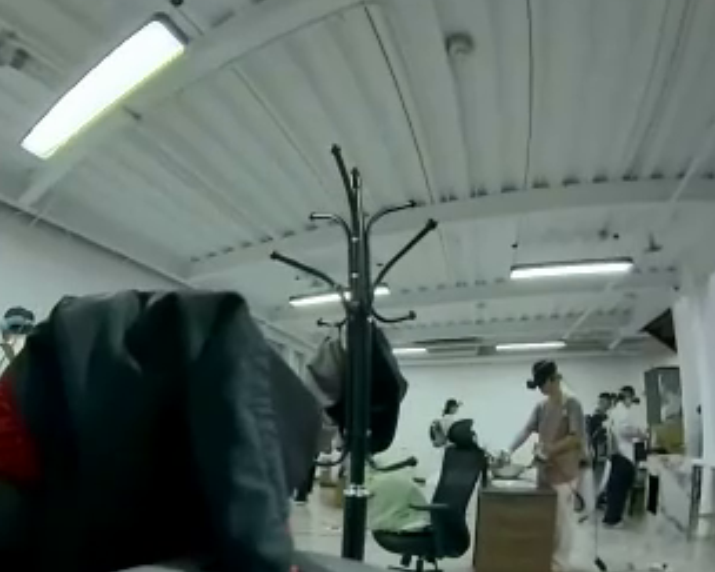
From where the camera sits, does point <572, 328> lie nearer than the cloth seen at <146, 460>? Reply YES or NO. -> NO
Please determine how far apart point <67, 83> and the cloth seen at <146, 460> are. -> 246 centimeters
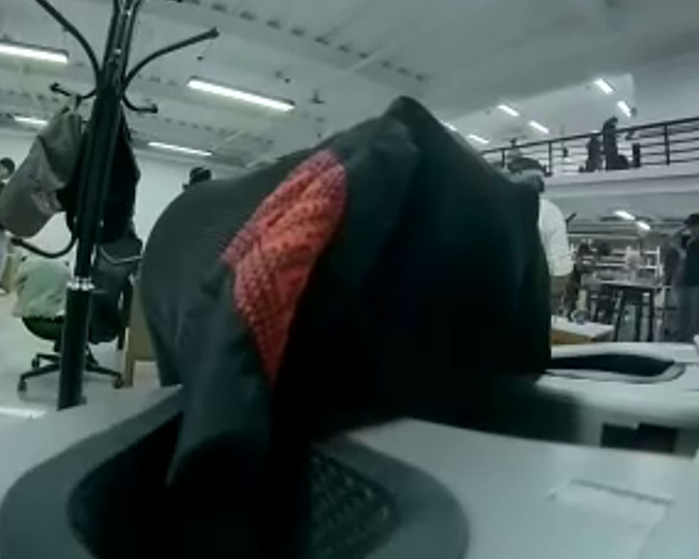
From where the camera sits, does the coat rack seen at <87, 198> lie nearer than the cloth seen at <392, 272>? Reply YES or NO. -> NO
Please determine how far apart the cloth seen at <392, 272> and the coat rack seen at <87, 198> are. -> 67 centimeters
